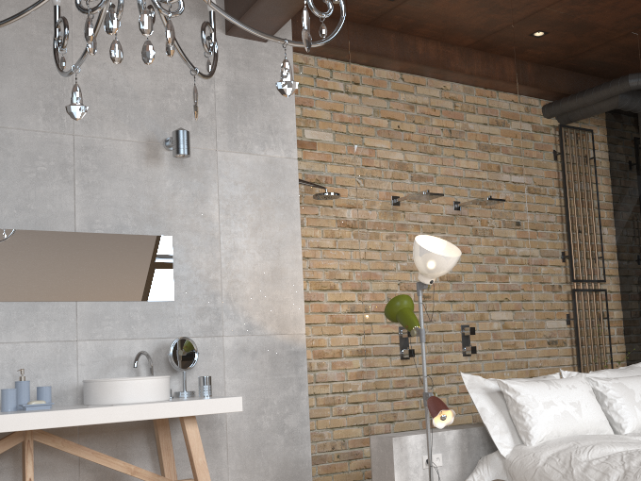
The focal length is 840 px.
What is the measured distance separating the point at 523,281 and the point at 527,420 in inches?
47.9

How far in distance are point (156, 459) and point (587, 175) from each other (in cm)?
359

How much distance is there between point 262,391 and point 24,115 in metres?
2.07

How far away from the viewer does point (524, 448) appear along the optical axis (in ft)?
14.7

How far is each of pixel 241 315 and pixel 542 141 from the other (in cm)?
244

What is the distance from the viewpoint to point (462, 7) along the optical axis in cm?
557

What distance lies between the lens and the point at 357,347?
6.00 metres

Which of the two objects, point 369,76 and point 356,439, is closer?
point 369,76

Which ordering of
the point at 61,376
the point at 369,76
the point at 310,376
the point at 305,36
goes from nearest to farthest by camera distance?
the point at 305,36
the point at 61,376
the point at 369,76
the point at 310,376

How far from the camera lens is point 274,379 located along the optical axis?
5117mm

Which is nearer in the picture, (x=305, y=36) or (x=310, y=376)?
(x=305, y=36)

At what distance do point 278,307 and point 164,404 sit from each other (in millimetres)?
1259

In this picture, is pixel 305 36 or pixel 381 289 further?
pixel 381 289

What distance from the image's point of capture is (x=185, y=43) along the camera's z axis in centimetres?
512

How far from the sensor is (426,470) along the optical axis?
4.60 metres

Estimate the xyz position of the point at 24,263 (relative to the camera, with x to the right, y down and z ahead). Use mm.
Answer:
(-1544, 122, 4408)

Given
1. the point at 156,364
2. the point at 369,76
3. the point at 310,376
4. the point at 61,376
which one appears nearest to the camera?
the point at 61,376

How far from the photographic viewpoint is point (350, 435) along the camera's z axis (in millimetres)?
5857

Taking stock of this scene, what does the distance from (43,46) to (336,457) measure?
127 inches

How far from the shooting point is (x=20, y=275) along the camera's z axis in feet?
14.4

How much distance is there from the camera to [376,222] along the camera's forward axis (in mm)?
4918

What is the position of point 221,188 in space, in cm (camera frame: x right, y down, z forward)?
(-60, -32, 511)

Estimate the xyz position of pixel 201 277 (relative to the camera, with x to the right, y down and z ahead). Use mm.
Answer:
(-703, 221, 4949)
